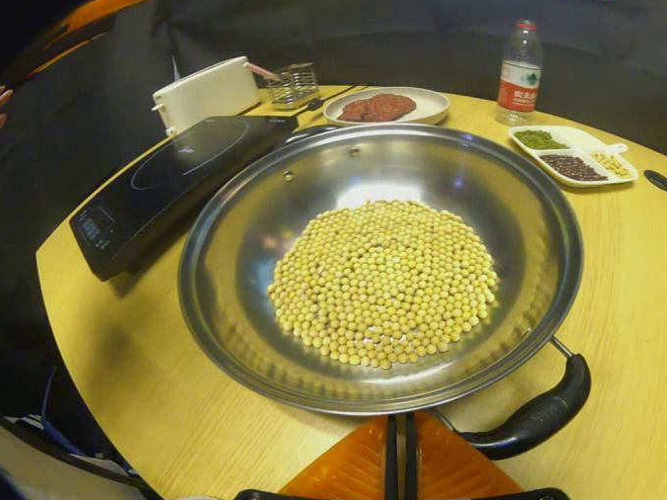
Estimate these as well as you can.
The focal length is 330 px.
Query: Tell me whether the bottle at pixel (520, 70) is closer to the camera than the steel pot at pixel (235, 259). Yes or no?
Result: no
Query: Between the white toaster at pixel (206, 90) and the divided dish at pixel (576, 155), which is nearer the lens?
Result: the divided dish
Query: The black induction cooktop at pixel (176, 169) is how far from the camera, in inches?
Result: 14.7 inches
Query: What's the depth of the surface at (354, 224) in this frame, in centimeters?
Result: 26.7 centimeters
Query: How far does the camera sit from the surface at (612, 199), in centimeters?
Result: 25.7 centimeters
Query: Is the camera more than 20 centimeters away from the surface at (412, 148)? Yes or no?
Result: yes
